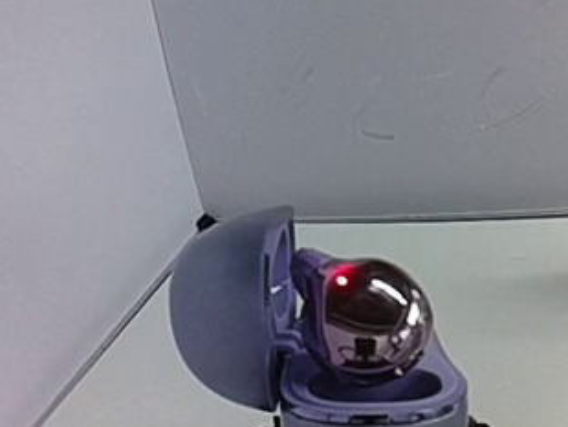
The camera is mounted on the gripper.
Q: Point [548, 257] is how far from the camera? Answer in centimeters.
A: Approx. 69.0 cm.
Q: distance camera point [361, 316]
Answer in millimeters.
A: Approx. 79 mm.
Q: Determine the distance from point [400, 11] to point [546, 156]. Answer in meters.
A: Approx. 0.279 m.
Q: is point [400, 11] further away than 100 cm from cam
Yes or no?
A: No.
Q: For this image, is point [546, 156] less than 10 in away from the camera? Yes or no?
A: No.
